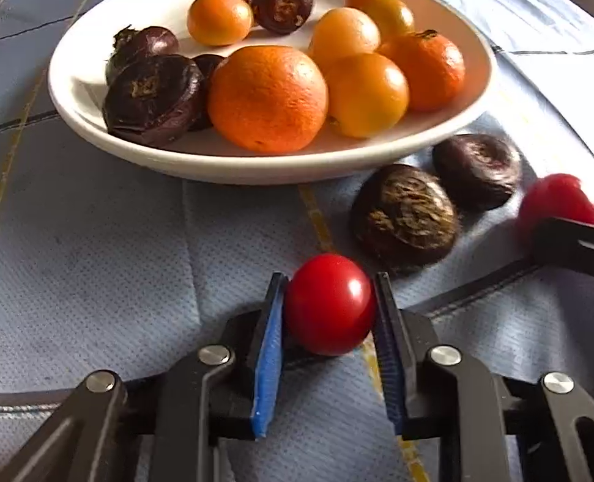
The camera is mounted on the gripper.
3D dist pixel 550,338 to pixel 107,20: 304 millimeters
depth at pixel 550,338: 124 millimeters
pixel 44,57 depth: 225 millimeters
pixel 161,351 / pixel 385,77 distance: 136 millimeters
pixel 107,20 observed depth: 196 millimeters
pixel 336,121 distance to camera: 150 millimeters
